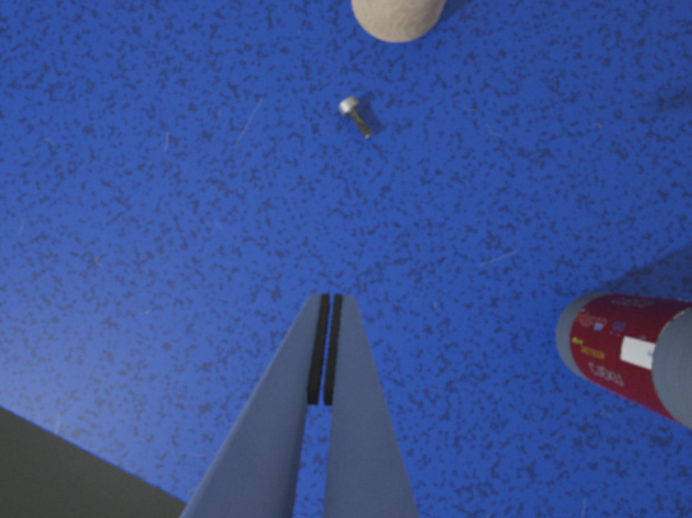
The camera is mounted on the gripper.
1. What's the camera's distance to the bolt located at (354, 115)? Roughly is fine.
~23 cm.
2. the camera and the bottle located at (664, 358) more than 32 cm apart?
No.
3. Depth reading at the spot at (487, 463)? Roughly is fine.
~24 cm.
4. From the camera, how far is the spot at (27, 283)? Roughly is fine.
~24 cm.
